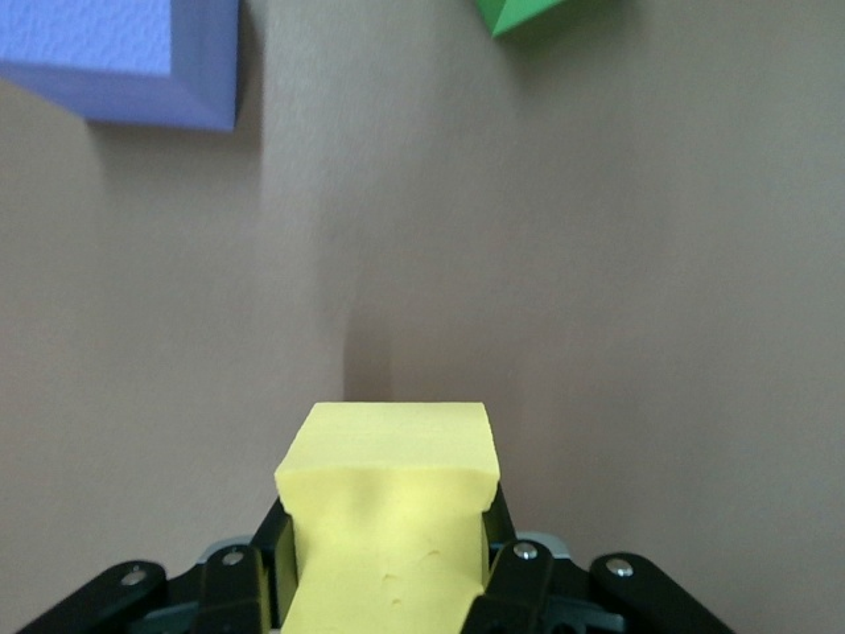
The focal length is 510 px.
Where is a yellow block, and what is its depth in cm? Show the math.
Pixel: (386, 485)
Edges: (293, 518), (481, 518)
Size in the image = 481 - 293 = 188 px
Physical size ≈ 5.0 cm
Depth = focal length * physical size / size in the image = 510 * 5.0 / 188 = 13.6 cm
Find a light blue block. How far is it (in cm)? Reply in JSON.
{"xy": [151, 62], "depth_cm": 14.3}
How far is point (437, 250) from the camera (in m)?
0.213
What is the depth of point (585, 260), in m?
0.217
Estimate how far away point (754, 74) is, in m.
0.212
